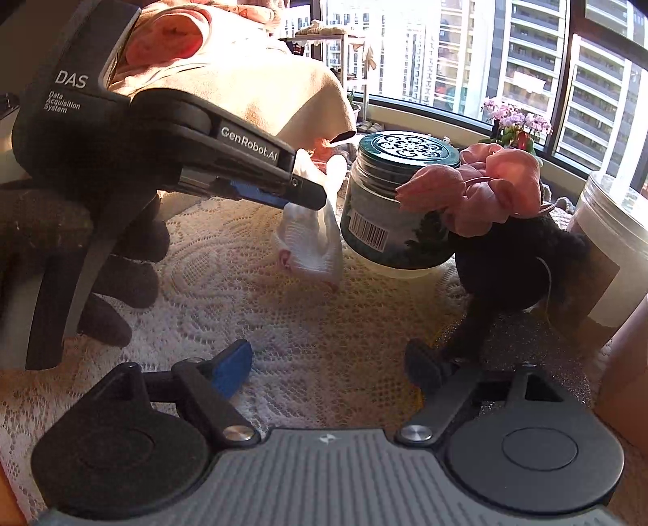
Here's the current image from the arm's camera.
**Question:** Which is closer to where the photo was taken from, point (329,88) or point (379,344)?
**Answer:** point (379,344)

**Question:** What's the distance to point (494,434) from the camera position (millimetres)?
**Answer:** approximately 51 millimeters

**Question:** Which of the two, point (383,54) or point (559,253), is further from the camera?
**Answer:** point (383,54)

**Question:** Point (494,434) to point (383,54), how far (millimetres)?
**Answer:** approximately 2449 millimeters

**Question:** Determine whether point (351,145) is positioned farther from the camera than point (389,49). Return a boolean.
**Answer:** false

